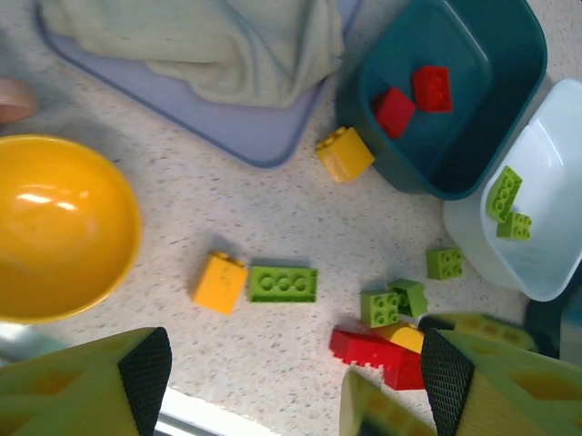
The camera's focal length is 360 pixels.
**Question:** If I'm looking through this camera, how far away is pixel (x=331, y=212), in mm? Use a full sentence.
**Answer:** From the lens, pixel (x=331, y=212) is about 348 millimeters away.

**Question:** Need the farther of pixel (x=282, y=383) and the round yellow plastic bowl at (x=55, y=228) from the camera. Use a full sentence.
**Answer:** Out of pixel (x=282, y=383) and the round yellow plastic bowl at (x=55, y=228), the one further from the camera is pixel (x=282, y=383).

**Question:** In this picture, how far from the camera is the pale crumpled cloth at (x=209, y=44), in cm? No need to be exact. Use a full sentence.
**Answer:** The pale crumpled cloth at (x=209, y=44) is at a depth of 26 centimeters.

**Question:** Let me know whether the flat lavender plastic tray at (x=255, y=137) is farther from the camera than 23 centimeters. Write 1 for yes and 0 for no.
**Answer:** 1

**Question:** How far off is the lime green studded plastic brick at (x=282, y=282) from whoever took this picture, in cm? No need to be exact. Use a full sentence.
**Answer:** The lime green studded plastic brick at (x=282, y=282) lies at roughly 32 centimeters from the camera.

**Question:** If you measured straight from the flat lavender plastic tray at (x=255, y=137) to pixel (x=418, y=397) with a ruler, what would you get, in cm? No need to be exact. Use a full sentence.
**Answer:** The straight-line distance between the flat lavender plastic tray at (x=255, y=137) and pixel (x=418, y=397) is 33 centimeters.

